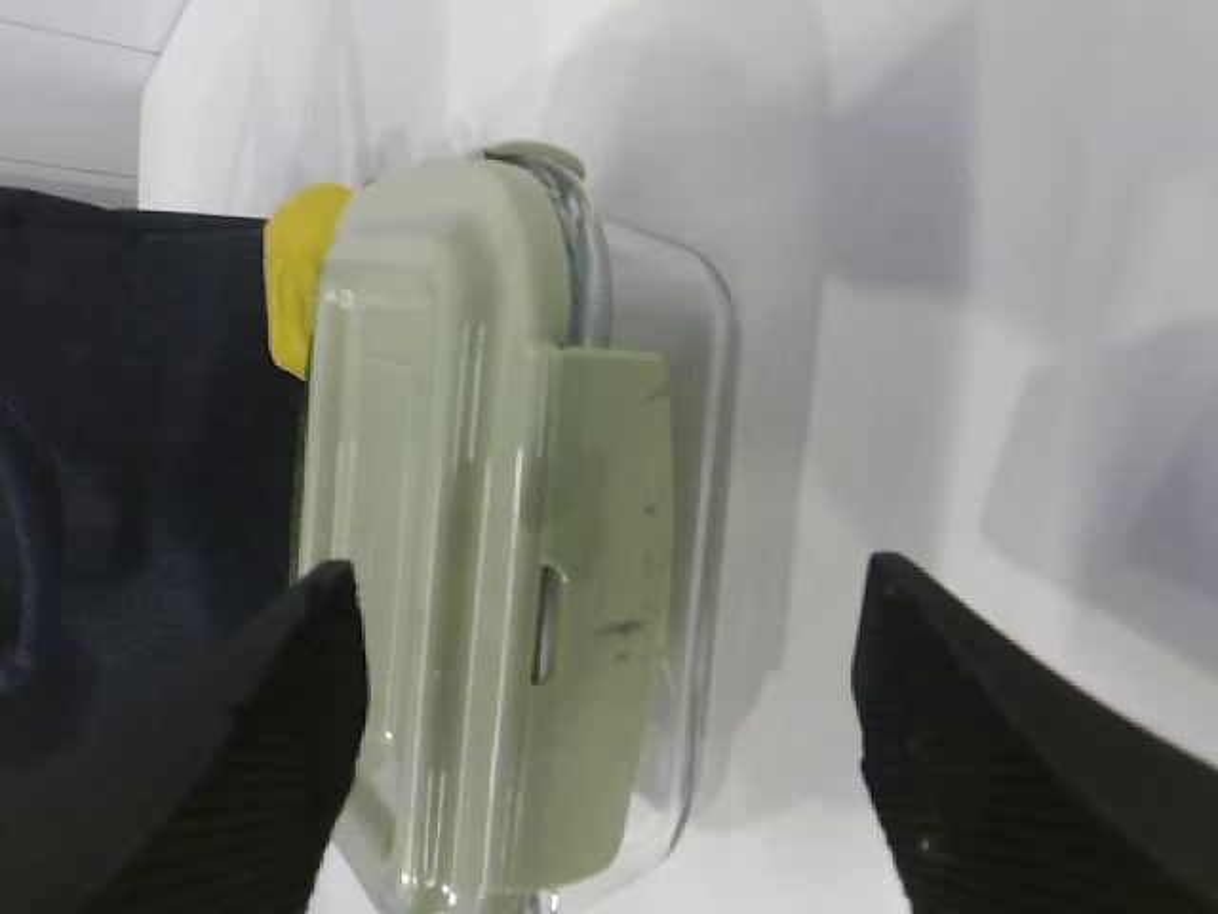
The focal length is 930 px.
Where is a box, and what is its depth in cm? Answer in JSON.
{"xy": [493, 553], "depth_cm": 14.5}
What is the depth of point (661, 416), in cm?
14.9
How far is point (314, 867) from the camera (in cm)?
10.3
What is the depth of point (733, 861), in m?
0.186
